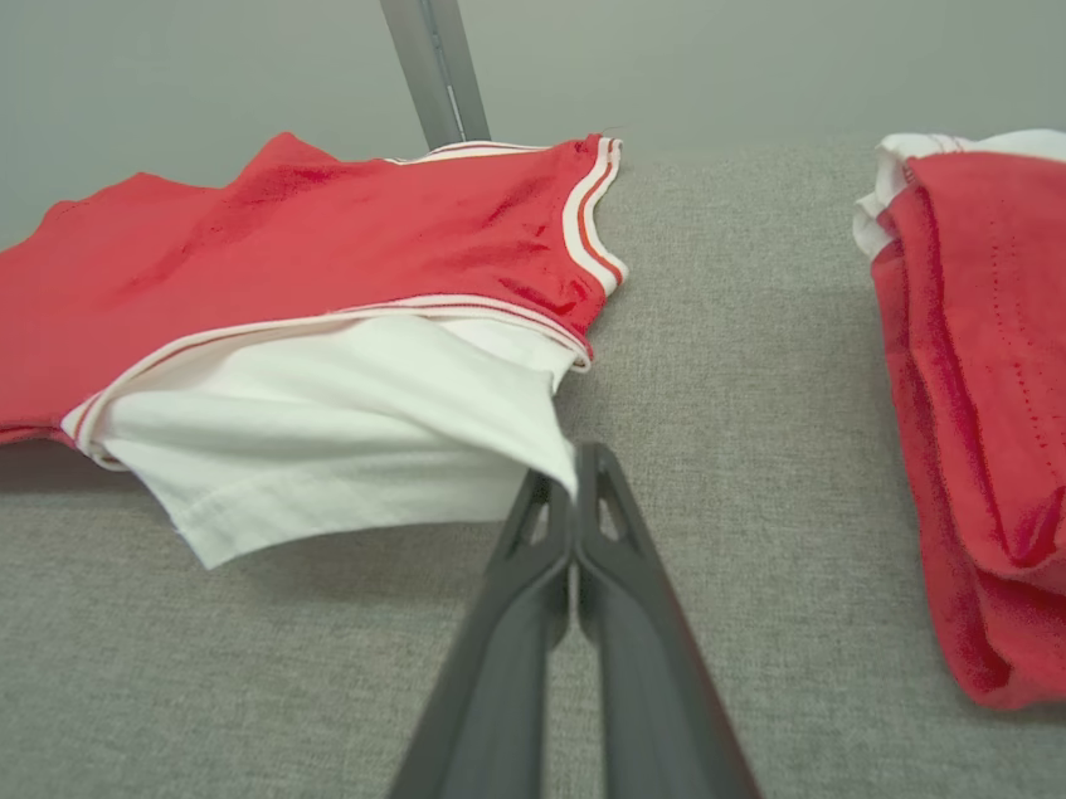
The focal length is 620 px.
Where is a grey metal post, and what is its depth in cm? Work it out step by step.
Location: (434, 53)
Edge pixels: (399, 59), (467, 42)
Span in the image = sqrt((467 - 399)^2 + (59 - 42)^2) = 70 px
Real span ≈ 7.3 cm
Depth = focal length * real span / span in the image = 620 * 7.3 / 70 = 64.7 cm
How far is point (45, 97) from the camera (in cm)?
70.1
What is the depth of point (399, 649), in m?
0.164
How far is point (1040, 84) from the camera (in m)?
0.559
